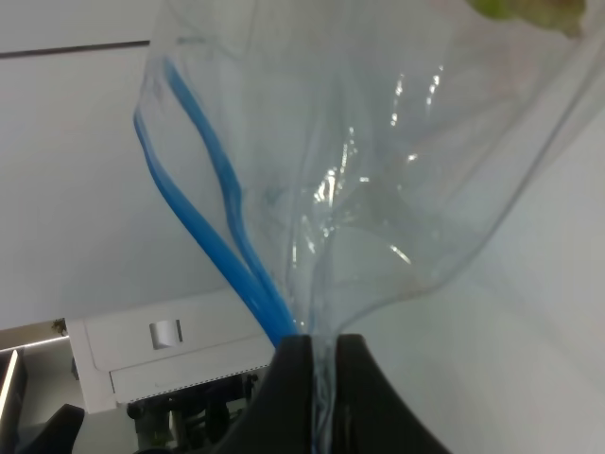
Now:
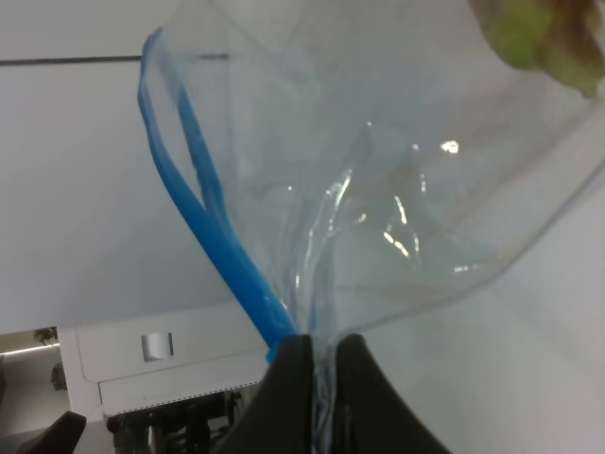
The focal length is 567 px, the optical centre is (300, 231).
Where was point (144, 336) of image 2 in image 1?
[152, 324]
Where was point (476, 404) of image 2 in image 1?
[461, 386]
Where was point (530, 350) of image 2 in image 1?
[509, 331]
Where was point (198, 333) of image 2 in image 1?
[205, 319]
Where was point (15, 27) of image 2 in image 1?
out of view
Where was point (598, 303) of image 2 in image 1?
[572, 281]
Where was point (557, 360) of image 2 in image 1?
[535, 341]
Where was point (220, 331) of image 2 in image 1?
[227, 316]
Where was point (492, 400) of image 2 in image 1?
[475, 382]
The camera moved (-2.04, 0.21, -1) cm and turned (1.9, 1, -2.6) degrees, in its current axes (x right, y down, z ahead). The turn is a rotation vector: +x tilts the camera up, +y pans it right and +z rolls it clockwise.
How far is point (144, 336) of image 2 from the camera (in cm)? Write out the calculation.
Same point in image 1: (152, 324)
Lens distortion: small
With the camera's turn undone = (152, 324) rotated by (-1.9, -1, 2.6) degrees = (136, 337)
Shift in x = 136 - 144 = -8 px, too small to triangulate
Estimated depth ≈ 153.5 cm
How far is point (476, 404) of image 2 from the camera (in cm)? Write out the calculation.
Same point in image 1: (461, 386)
Lens distortion: small
With the camera's turn undone = (461, 386) rotated by (-1.9, -1, 2.6) degrees = (444, 413)
Shift in x = 444 - 476 = -32 px
Pixels from centre = 444 - 300 = 144 px
Depth = (focal length × move right - pixels from centre × move ahead) / shift = (567 × (-2.04) - 144 × (-1)) / (-32) = (-1156.68 - (-144)) / (-32) = -1012.68 / (-32) = 31.6 cm
